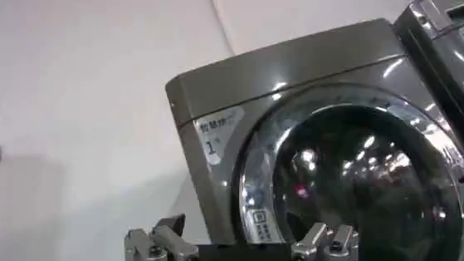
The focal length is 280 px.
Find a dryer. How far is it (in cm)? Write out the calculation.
Pixel: (319, 138)
Edge pixels: (206, 222), (462, 146)
Apparent size = sqrt((462 - 206)^2 + (222 - 146)^2) = 267 px
True size: about 64.5 cm
Distance = focal length * true size / apparent size = 280 * 64.5 / 267 = 67.6 cm
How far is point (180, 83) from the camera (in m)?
0.703
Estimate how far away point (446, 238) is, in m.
0.620
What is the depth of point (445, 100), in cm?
77.1
